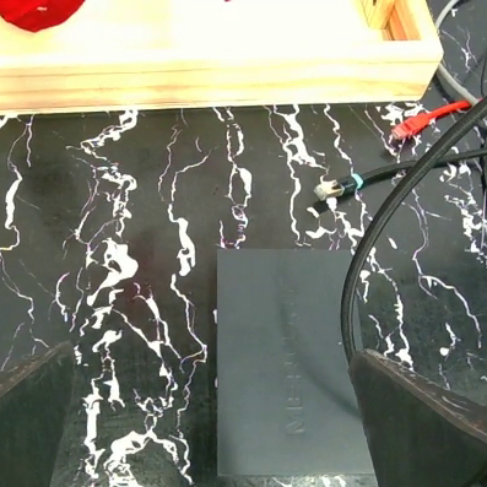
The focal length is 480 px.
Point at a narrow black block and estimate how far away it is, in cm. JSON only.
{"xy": [290, 422], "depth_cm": 30.4}
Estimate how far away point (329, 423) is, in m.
0.304
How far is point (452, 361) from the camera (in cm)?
34.9
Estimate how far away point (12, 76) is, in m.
0.399
